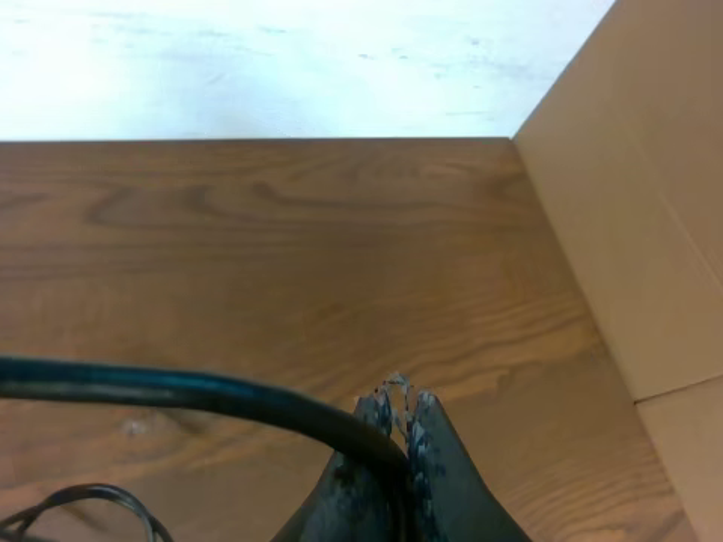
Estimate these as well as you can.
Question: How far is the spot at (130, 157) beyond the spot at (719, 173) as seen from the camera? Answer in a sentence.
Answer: The gap is 8.8cm.

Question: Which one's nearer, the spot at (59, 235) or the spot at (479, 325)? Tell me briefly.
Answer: Should be the spot at (59, 235).

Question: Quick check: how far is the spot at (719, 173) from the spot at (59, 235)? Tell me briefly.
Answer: Just about 64.1cm.

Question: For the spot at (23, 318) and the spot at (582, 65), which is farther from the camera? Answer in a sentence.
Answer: It would be the spot at (582, 65).

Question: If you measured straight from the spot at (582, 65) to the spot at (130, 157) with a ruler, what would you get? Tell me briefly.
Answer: Around 54.5cm.

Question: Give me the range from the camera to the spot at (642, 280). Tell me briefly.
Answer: 54.8cm.

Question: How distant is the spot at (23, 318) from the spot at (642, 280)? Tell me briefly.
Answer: approx 63.0cm

